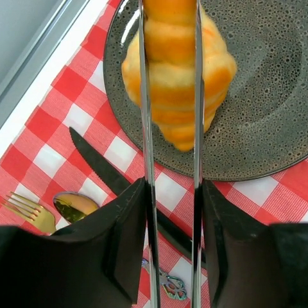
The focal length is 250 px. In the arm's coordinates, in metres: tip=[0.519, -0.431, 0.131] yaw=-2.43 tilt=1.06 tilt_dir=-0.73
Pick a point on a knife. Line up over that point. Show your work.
Knife: at (100, 167)
Going straight down, the gripper lands at: (201, 189)
Error right in the image ≈ -0.109 m
Error up in the image ≈ 0.027 m
Image right, in the arm's axes = (cos(yaw), sin(yaw)) = (cos(-2.43), sin(-2.43)) = (-0.757, -0.653)
Image up, in the arm's axes = (-sin(yaw), cos(yaw)) = (0.653, -0.757)
Move = error right × image right + error up × image up = -0.109 × (-0.757, -0.653) + 0.027 × (0.653, -0.757) = (0.100, 0.051) m
Target = tip + move = (0.519, -0.431) + (0.100, 0.051) = (0.619, -0.380) m
Distance to move = √(0.100² + 0.051²) = 0.112 m
Lined up before moving (within 0.02 m)? 0.112 ≥ 0.02, so no
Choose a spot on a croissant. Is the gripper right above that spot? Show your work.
Croissant: at (171, 109)
Going straight down, the gripper lands at: (201, 189)
Error right in the image ≈ -0.008 m
Error up in the image ≈ 0.054 m
Image right, in the arm's axes = (cos(yaw), sin(yaw)) = (cos(-2.43), sin(-2.43)) = (-0.757, -0.653)
Image up, in the arm's axes = (-sin(yaw), cos(yaw)) = (0.653, -0.757)
Move = error right × image right + error up × image up = -0.008 × (-0.757, -0.653) + 0.054 × (0.653, -0.757) = (0.041, -0.036) m
Target = tip + move = (0.519, -0.431) + (0.041, -0.036) = (0.560, -0.467) m
Distance to move = √(0.041² + (-0.036)²) = 0.055 m
Lined up (within 0.02 m)? 0.055 ≥ 0.02, so no
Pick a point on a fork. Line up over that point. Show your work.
Fork: at (27, 212)
Going straight down, the gripper lands at: (201, 189)
Error right in the image ≈ -0.201 m
Error up in the image ≈ -0.021 m
Image right, in the arm's axes = (cos(yaw), sin(yaw)) = (cos(-2.43), sin(-2.43)) = (-0.757, -0.653)
Image up, in the arm's axes = (-sin(yaw), cos(yaw)) = (0.653, -0.757)
Move = error right × image right + error up × image up = -0.201 × (-0.757, -0.653) + (-0.021) × (0.653, -0.757) = (0.138, 0.147) m
Target = tip + move = (0.519, -0.431) + (0.138, 0.147) = (0.657, -0.284) m
Distance to move = √(0.138² + 0.147²) = 0.202 m
Lined up before moving (within 0.02 m)? 0.202 ≥ 0.02, so no
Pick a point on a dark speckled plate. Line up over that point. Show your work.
Dark speckled plate: at (299, 83)
Going straight down, the gripper lands at: (201, 189)
Error right in the image ≈ 0.094 m
Error up in the image ≈ 0.094 m
Image right, in the arm's axes = (cos(yaw), sin(yaw)) = (cos(-2.43), sin(-2.43)) = (-0.757, -0.653)
Image up, in the arm's axes = (-sin(yaw), cos(yaw)) = (0.653, -0.757)
Move = error right × image right + error up × image up = 0.094 × (-0.757, -0.653) + 0.094 × (0.653, -0.757) = (-0.010, -0.133) m
Target = tip + move = (0.519, -0.431) + (-0.010, -0.133) = (0.509, -0.564) m
Distance to move = √((-0.010)² + (-0.133)²) = 0.133 m
Lined up before moving (within 0.02 m)? 0.133 ≥ 0.02, so no
